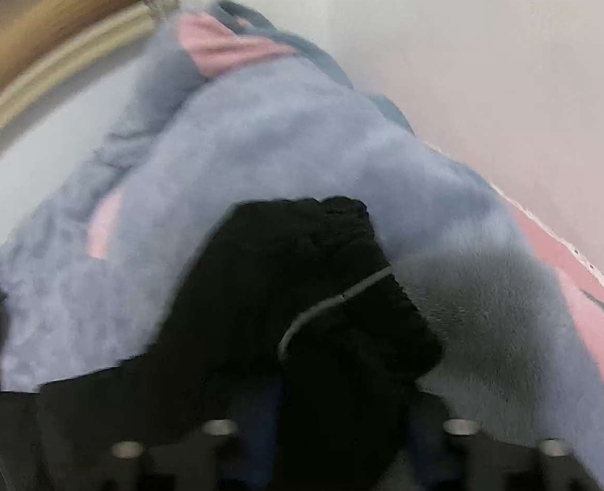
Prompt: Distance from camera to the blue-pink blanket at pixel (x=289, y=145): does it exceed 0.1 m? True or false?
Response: True

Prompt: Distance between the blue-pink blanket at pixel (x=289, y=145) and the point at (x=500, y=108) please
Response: Roughly 0.237 m

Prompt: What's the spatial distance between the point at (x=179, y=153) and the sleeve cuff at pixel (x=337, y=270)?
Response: Roughly 0.195 m

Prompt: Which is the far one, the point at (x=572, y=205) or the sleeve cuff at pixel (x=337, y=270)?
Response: The point at (x=572, y=205)

